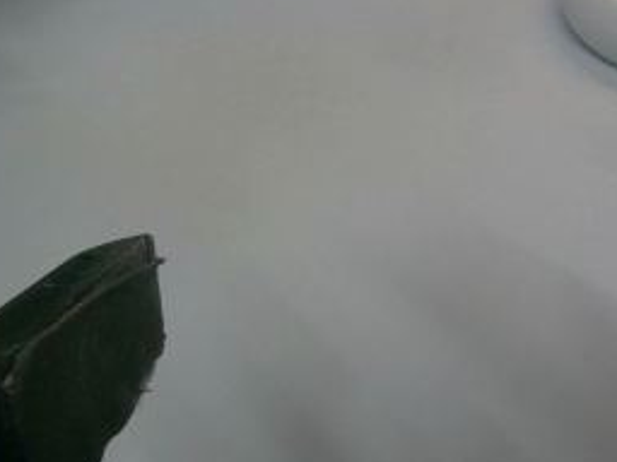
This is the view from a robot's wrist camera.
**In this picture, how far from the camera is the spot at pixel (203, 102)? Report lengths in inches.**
9.7 inches

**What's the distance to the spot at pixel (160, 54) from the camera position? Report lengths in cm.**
28.3 centimeters

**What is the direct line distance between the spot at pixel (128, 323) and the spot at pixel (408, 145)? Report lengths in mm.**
146 millimeters

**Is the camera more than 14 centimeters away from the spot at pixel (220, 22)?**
Yes

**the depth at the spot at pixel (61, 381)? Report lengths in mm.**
66 millimeters

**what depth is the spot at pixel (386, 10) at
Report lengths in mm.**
268 millimeters

